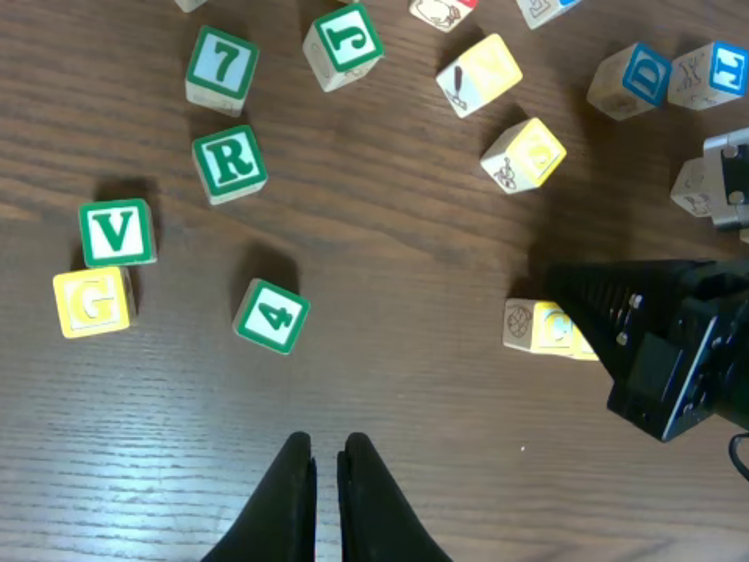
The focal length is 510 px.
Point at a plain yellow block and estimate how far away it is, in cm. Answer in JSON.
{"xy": [92, 291], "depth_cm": 23.7}
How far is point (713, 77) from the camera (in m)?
0.32
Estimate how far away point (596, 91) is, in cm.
32.5
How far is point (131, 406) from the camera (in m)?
0.27
